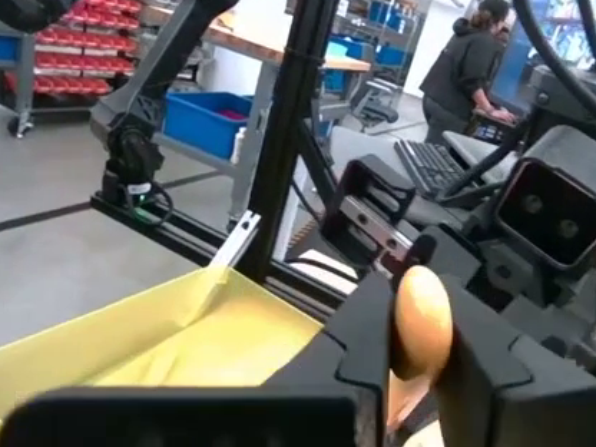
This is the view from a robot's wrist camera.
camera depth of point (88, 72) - 350.4 cm
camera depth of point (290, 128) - 52.6 cm
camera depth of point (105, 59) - 358.9 cm
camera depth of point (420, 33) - 465.7 cm
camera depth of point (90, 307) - 178.1 cm
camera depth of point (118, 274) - 199.8 cm
